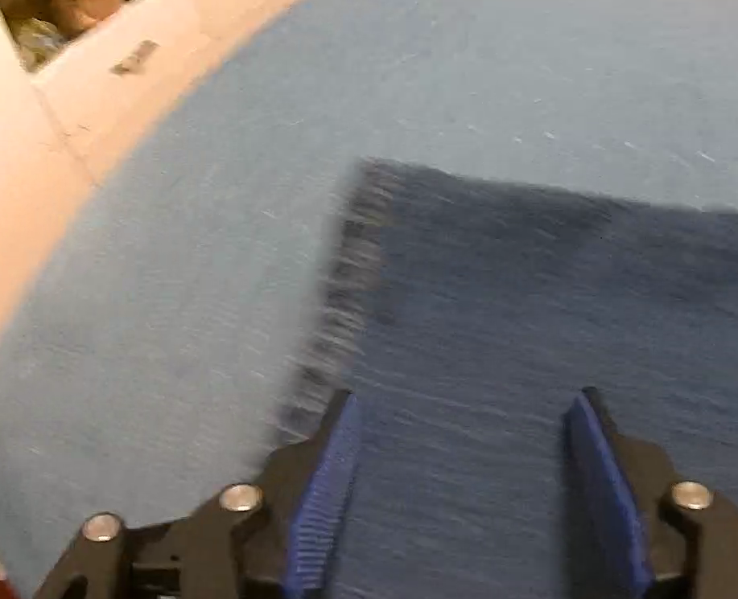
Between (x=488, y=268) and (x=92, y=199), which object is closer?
(x=488, y=268)

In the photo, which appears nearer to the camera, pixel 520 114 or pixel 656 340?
pixel 656 340

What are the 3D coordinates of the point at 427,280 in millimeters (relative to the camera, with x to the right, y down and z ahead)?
(19, -6, 163)

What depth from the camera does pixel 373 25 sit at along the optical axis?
30.5 centimetres

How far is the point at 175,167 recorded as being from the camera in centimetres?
25.0

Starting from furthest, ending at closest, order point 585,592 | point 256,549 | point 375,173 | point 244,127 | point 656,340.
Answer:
point 244,127 → point 375,173 → point 656,340 → point 585,592 → point 256,549

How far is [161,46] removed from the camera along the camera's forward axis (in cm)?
102.6

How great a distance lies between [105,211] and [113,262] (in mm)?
50

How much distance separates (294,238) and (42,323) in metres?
0.141

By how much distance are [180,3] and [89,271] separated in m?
1.138

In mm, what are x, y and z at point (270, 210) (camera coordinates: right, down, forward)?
(-43, -37, 206)

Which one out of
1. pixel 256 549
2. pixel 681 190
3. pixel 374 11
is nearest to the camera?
pixel 256 549

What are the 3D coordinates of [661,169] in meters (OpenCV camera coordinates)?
(0.114, -0.052, 0.167)

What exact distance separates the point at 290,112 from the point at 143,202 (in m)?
0.091

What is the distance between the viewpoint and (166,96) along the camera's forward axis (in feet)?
3.555

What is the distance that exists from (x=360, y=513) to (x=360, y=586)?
2.0 cm

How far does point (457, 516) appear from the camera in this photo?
0.116 m

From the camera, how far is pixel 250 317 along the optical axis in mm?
174

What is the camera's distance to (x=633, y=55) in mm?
222

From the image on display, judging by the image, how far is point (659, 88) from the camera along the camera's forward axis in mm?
200

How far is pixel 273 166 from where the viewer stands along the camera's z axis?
226 mm

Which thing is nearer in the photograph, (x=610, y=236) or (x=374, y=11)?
(x=610, y=236)

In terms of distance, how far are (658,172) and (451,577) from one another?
0.536ft
